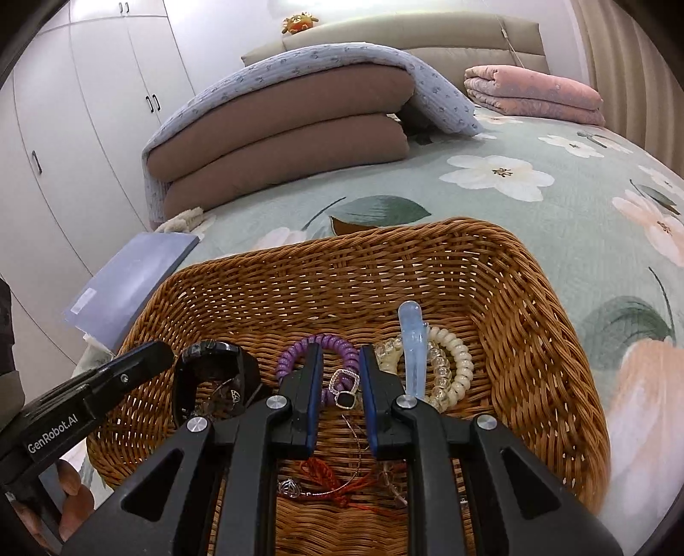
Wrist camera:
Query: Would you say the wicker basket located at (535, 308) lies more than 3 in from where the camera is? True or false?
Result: true
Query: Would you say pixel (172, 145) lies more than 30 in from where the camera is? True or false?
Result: false
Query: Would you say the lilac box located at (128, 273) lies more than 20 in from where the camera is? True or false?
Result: false
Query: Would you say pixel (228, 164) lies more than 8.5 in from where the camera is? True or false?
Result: true
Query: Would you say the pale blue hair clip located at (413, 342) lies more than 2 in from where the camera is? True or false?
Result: true
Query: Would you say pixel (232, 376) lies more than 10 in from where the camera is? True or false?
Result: false
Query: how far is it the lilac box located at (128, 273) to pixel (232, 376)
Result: About 14.0 in.
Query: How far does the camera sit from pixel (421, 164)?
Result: It's 16.4 in away.
